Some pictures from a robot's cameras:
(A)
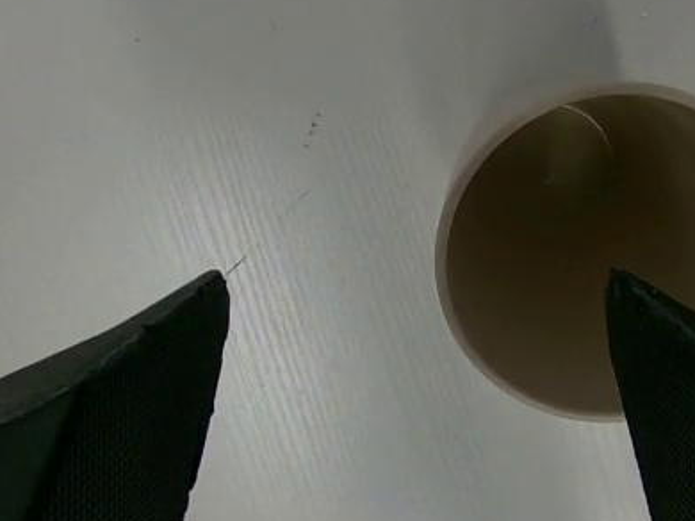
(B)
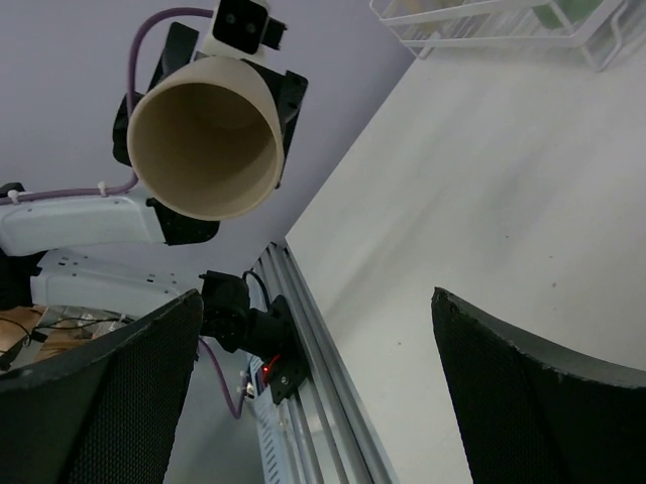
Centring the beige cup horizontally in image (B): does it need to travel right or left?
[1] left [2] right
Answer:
2
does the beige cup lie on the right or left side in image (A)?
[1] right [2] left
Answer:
1
